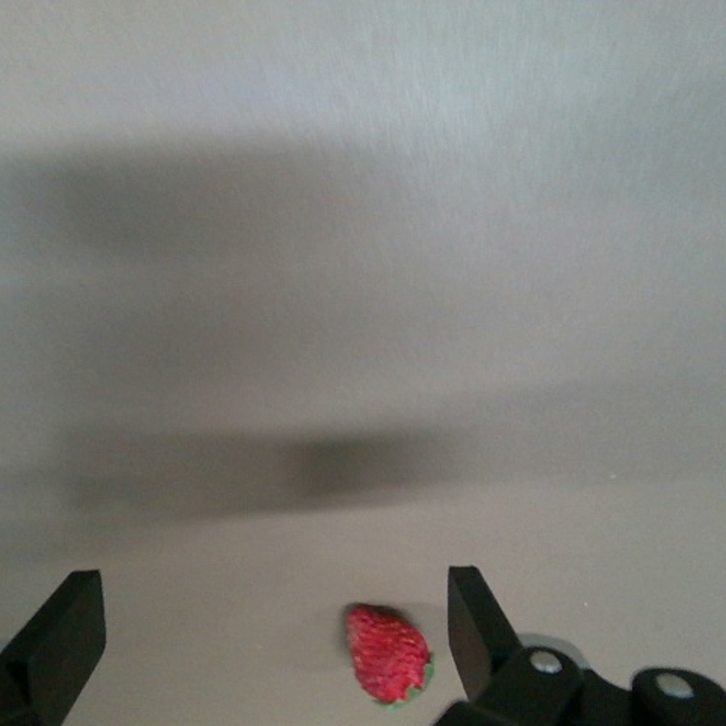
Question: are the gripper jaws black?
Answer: yes, both of the gripper jaws are black.

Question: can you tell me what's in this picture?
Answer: a red strawberry with a bit of green sits on a plain greyish surface between two black gripper jaws.

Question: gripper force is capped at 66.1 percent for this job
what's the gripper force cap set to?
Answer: 66.1 percent

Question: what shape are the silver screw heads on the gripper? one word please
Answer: round

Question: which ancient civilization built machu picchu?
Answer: machu picchu was built by the inca.

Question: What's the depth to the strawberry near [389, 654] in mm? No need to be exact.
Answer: Approx. 224 mm.

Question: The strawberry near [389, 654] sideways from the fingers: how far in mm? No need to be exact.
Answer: Right: 40 mm.

